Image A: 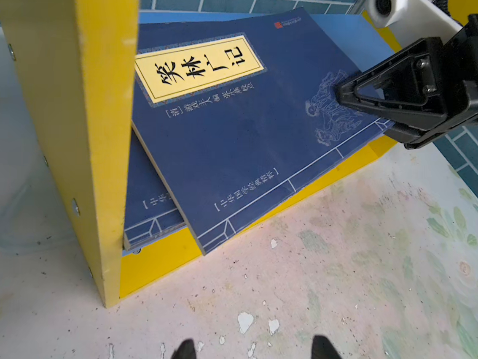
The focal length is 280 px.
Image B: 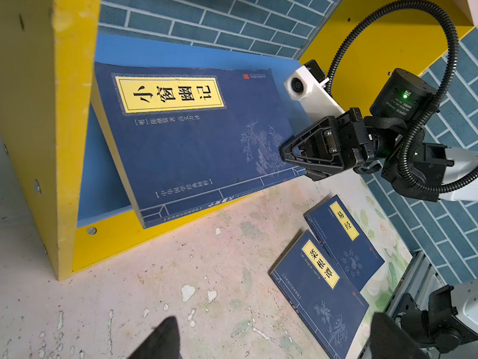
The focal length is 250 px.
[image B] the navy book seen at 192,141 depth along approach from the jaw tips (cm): 15
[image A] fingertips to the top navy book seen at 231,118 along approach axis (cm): 13
